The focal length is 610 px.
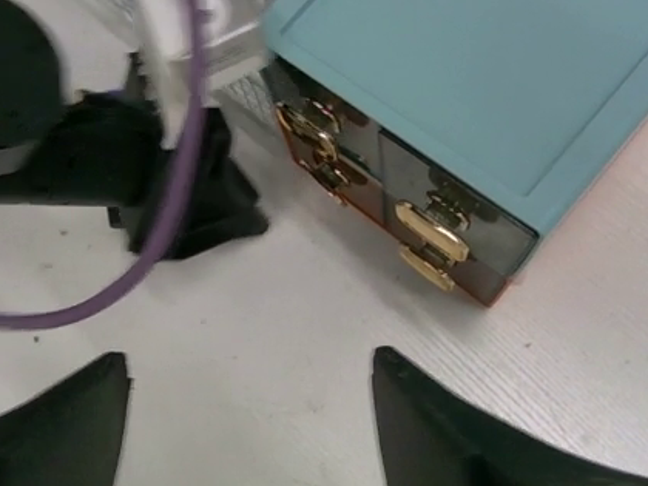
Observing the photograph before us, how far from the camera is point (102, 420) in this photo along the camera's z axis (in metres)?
0.121

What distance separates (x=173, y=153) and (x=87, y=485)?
0.689ft

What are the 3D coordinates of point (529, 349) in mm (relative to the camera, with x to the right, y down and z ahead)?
(123, 65, 374)

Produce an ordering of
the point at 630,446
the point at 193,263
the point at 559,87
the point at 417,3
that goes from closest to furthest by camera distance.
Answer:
the point at 559,87 < the point at 417,3 < the point at 630,446 < the point at 193,263

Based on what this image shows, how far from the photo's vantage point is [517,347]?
0.376 meters

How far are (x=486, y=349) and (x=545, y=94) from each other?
0.555ft

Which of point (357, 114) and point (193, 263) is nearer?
point (357, 114)

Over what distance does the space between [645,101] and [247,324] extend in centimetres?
25.2

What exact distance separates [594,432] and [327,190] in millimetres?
218

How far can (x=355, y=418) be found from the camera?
372mm

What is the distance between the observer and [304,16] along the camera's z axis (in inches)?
11.37

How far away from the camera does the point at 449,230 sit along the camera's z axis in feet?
0.918

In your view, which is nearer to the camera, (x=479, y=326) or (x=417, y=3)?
(x=417, y=3)

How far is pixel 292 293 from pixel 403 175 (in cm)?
13.8

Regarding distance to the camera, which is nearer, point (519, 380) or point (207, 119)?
point (207, 119)

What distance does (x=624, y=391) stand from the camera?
1.186 feet

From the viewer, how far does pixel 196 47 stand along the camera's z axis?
25.8 centimetres

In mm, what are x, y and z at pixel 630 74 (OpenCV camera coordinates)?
(123, -67, 261)

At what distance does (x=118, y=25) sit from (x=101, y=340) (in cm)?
25.4

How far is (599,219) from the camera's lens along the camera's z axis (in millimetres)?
394

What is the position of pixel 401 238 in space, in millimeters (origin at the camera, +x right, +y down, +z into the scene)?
(48, -2, 389)

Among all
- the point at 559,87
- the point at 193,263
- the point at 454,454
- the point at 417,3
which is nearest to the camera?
the point at 454,454

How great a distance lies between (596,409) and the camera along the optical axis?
0.360 metres
